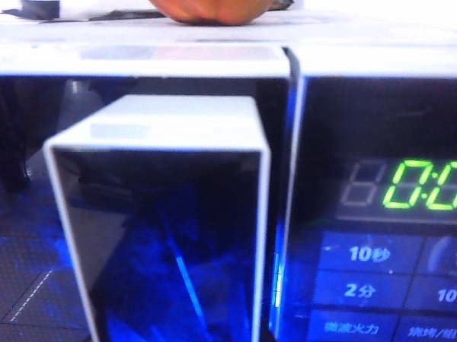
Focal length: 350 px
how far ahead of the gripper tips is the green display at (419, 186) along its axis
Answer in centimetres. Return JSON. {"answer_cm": 1.6}
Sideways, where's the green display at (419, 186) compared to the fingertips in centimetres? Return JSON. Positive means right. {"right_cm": 6.1}
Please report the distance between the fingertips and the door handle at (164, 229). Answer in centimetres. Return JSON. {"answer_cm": 4.9}
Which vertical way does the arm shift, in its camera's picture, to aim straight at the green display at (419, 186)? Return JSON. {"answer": "up"}
